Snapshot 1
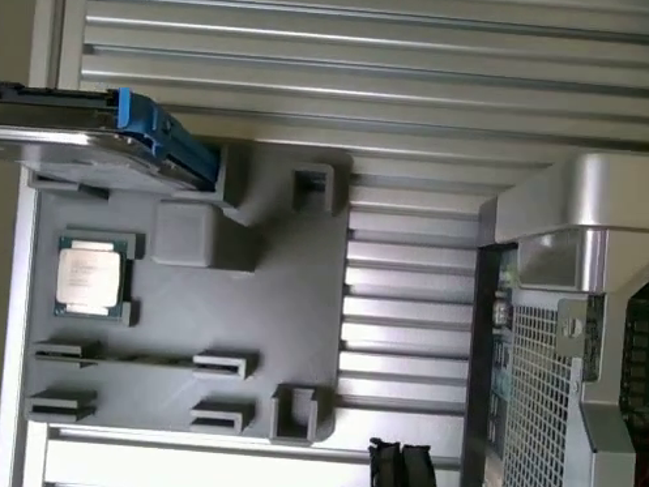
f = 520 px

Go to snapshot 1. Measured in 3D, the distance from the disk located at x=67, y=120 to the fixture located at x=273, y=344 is 198 millimetres.
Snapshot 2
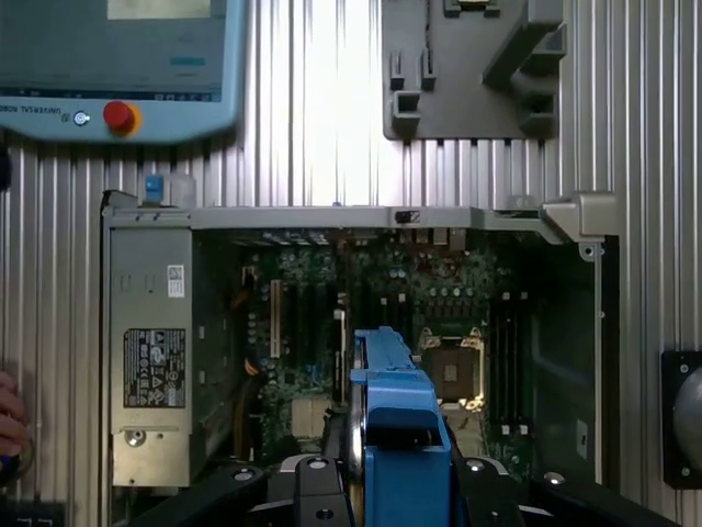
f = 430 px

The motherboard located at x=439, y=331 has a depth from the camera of 489 millimetres.
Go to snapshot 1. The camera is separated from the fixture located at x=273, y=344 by 363 millimetres.
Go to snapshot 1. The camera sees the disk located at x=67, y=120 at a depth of 226 millimetres.
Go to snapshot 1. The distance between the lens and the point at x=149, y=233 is 373 millimetres.
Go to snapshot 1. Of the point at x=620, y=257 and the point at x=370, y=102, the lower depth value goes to the point at x=620, y=257.
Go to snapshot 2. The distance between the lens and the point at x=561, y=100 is 512 millimetres.
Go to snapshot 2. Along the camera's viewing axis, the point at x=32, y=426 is 517 millimetres out.
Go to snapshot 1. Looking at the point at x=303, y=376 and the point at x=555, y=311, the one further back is the point at x=303, y=376.
